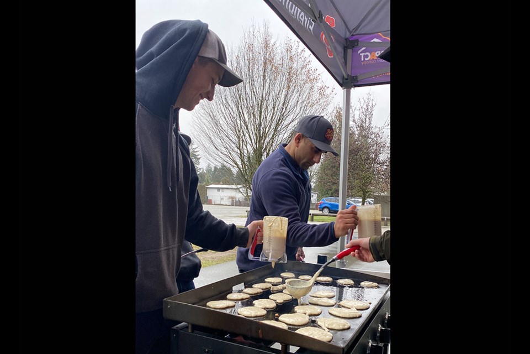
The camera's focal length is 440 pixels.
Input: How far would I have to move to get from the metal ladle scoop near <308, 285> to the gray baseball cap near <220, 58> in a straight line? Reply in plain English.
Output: Taking depth into account, the metal ladle scoop near <308, 285> and the gray baseball cap near <220, 58> are 0.84 m apart.
